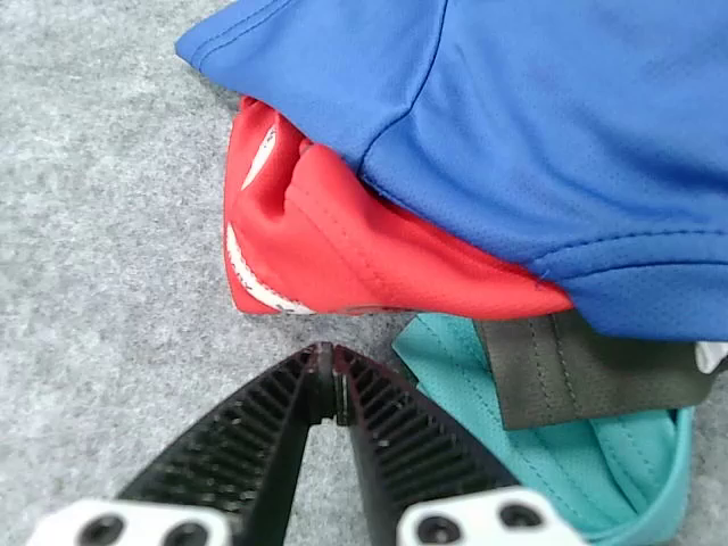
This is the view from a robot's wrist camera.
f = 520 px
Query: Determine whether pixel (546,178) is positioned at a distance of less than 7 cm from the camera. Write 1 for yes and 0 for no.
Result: 0
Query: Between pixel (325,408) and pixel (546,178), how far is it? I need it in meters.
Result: 0.069 m
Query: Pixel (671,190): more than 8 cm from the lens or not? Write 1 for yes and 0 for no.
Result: 1
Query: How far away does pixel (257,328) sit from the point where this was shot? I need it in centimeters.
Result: 15.9 cm
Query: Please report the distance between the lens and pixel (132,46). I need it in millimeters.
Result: 195 mm
